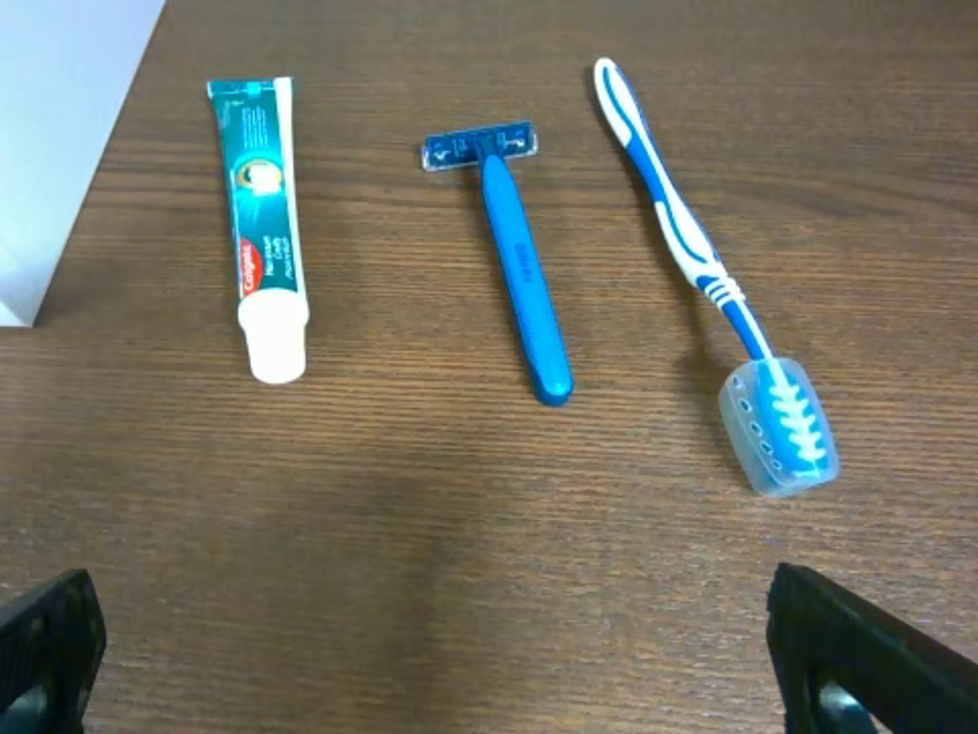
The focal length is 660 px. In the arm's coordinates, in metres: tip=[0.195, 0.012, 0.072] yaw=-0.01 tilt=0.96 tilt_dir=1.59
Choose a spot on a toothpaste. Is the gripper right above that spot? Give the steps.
Toothpaste: pixel (253, 100)
Spot straight below the gripper: (431, 670)
Error right in the picture ~ -0.071 m
Error up in the picture ~ 0.205 m
Picture right, in the arm's axes = (cos(yaw), sin(yaw)) = (cos(-0.01), sin(-0.01)) = (1.000, -0.010)
Picture up, in the arm's axes = (-sin(yaw), cos(yaw)) = (0.010, 1.000)
Move = error right * picture right + error up * picture up = -0.071 * (1.000, -0.010) + 0.205 * (0.010, 1.000) = (-0.069, 0.206) m
Goal = tip + move = (0.195, 0.012) + (-0.069, 0.206) = (0.126, 0.218) m
Length of the move = sqrt((-0.069)**2 + 0.206**2) = 0.217 m
Lined up (within 0.02 m)? 0.217 >= 0.02, so no
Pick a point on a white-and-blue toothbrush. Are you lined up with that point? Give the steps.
White-and-blue toothbrush: pixel (775, 418)
Spot straight below the gripper: (431, 670)
Error right in the picture ~ 0.091 m
Error up in the picture ~ 0.059 m
Picture right, in the arm's axes = (cos(yaw), sin(yaw)) = (cos(-0.01), sin(-0.01)) = (1.000, -0.010)
Picture up, in the arm's axes = (-sin(yaw), cos(yaw)) = (0.010, 1.000)
Move = error right * picture right + error up * picture up = 0.091 * (1.000, -0.010) + 0.059 * (0.010, 1.000) = (0.092, 0.058) m
Goal = tip + move = (0.195, 0.012) + (0.092, 0.058) = (0.287, 0.070) m
Length of the move = sqrt(0.092**2 + 0.058**2) = 0.109 m
Lined up (within 0.02 m)? 0.109 >= 0.02, so no
